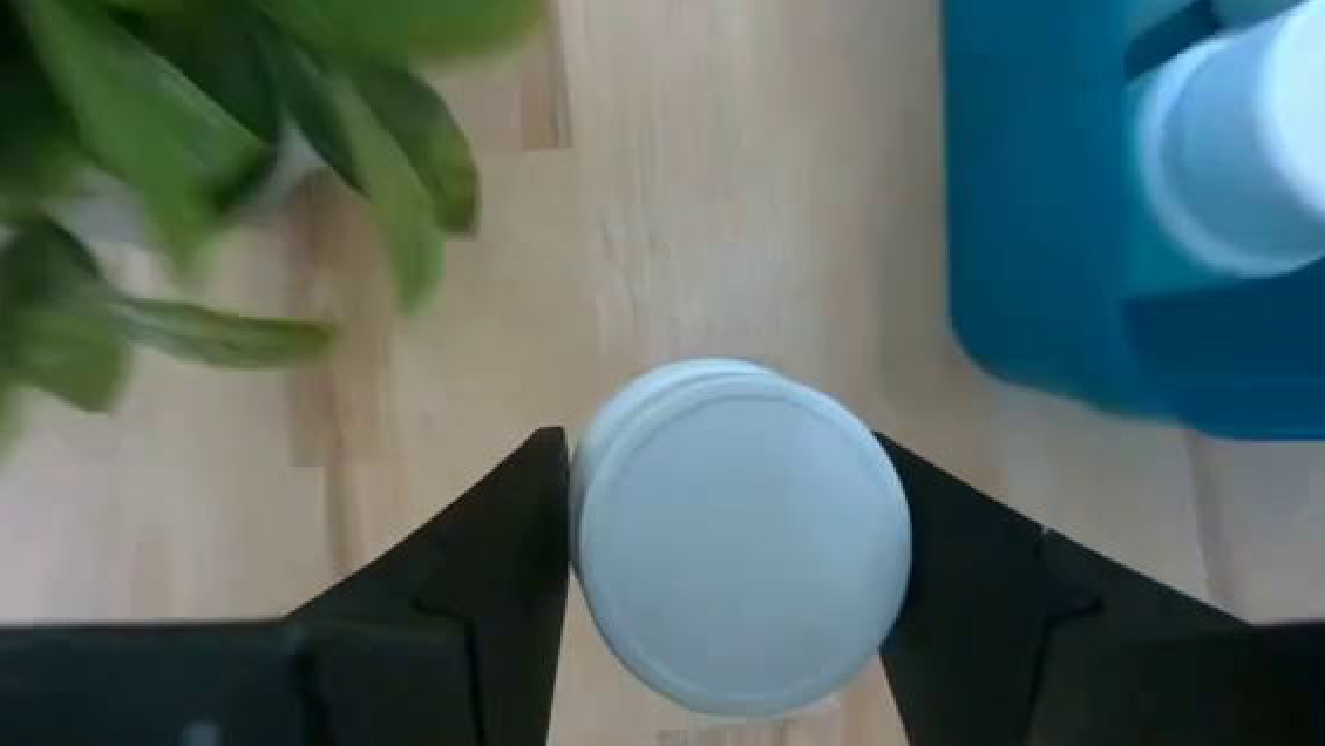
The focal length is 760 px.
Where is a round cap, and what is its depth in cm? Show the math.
Position in the image: (744, 514)
Opposite edges: (578, 545), (908, 545)
Size in the image = 908 − 578 = 330 px
Actual size ≈ 3.5 cm
Distance from the camera = focal length × actual size / size in the image = 760 × 3.5 / 330 = 8.1 cm
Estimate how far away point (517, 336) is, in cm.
16.5
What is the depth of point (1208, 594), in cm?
16.9
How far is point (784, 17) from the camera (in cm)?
17.4
